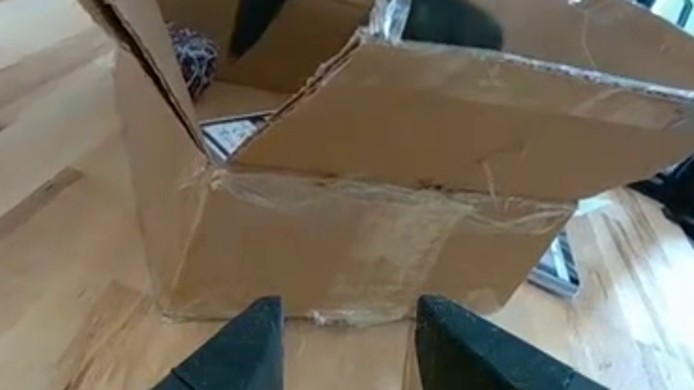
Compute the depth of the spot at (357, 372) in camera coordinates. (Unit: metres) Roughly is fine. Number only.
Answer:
0.31
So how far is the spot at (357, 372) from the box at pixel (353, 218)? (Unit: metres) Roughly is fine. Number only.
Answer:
0.09
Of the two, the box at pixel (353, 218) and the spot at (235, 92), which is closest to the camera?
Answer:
box at pixel (353, 218)
